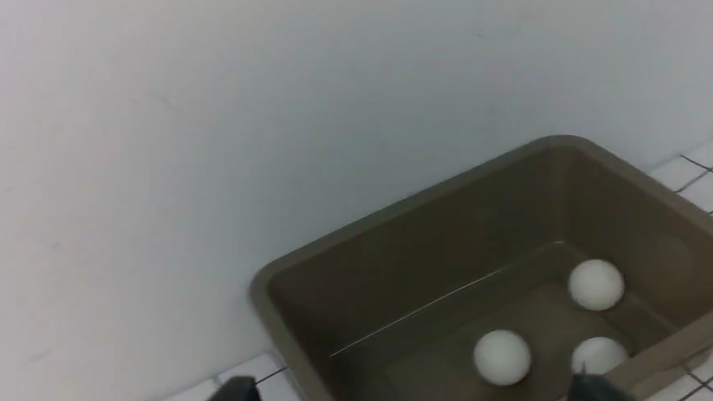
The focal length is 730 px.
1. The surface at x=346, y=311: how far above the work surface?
1.3 inches
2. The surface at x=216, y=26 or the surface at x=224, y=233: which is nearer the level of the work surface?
the surface at x=224, y=233
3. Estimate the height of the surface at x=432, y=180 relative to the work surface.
3.8 inches
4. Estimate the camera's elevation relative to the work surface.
17.2 inches
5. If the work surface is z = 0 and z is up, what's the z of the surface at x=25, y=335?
4.0 inches
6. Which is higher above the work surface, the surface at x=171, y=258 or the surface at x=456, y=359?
the surface at x=171, y=258
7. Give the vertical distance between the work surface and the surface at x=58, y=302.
4.7 inches
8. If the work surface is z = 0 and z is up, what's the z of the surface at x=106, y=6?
11.6 inches
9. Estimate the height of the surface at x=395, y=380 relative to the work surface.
0.0 inches
